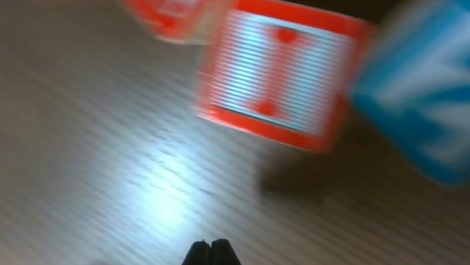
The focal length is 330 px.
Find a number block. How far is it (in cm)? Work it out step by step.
Position in the image: (286, 49)
Edges: (210, 48), (344, 88)
Span in pixels = sqrt((344 - 210)**2 + (88 - 48)**2) = 140 px
Real span ~ 3.0 cm
Depth = focal length * real span / span in pixels = 330 * 3.0 / 140 = 7.1 cm
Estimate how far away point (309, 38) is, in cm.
6.7
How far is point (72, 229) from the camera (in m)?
0.147
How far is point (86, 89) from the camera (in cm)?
12.2
